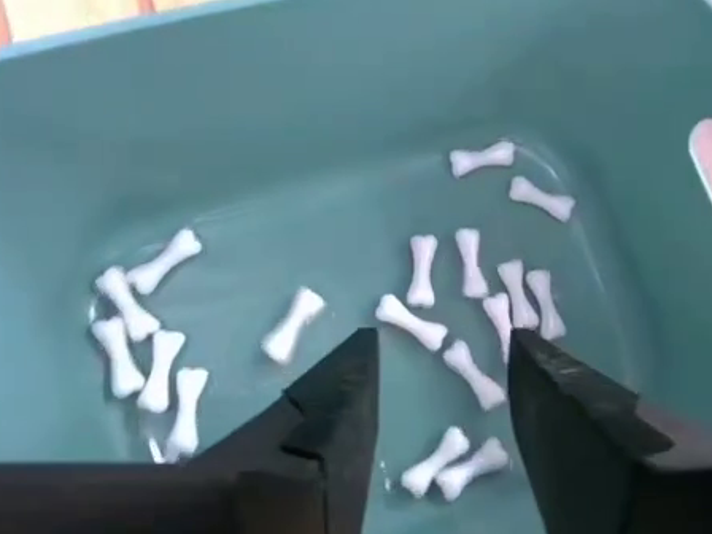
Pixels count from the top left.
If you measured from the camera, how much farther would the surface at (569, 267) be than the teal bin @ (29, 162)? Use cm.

5

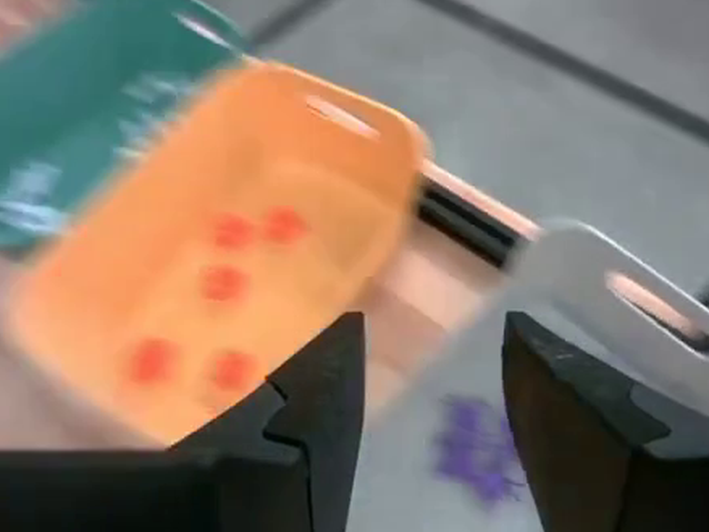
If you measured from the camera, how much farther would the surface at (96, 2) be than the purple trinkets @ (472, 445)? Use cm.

10

